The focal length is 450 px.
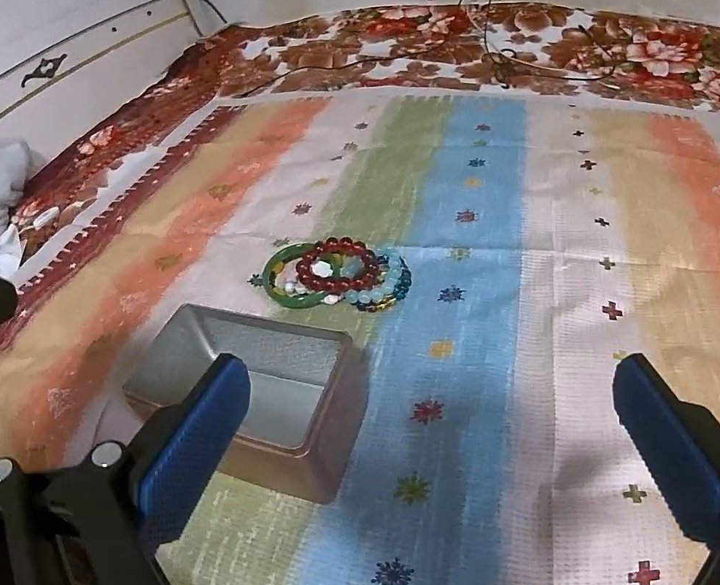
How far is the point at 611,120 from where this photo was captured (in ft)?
1.898

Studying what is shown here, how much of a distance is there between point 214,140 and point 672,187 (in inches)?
28.35

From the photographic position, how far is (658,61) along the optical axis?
26.93 inches

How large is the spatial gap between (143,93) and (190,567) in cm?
113.5

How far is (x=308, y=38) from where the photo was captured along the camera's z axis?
3.370 ft

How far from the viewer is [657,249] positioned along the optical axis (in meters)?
0.371

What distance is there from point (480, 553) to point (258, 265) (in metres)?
0.341

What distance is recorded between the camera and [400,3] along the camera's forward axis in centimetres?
101.9

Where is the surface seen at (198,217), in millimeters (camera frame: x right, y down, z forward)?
(-210, -90, 544)

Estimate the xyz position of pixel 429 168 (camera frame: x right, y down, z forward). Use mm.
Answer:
(85, -156, 542)

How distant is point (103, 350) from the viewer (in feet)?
1.273

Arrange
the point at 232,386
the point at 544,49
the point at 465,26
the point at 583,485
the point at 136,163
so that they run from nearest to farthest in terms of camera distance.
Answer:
the point at 232,386
the point at 583,485
the point at 136,163
the point at 544,49
the point at 465,26

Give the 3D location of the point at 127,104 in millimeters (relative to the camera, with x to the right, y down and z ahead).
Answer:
(-608, -441, 950)

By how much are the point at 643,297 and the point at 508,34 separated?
2.612ft

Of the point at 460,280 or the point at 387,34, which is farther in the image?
the point at 387,34

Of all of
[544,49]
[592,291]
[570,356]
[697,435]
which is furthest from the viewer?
[544,49]

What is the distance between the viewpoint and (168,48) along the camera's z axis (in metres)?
1.107

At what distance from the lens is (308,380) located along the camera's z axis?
0.334 meters

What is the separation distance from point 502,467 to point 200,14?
1493mm

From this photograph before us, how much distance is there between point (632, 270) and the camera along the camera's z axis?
0.361m

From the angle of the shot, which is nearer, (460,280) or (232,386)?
(232,386)

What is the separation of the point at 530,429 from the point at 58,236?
2.192 feet

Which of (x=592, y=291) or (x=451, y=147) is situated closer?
(x=592, y=291)
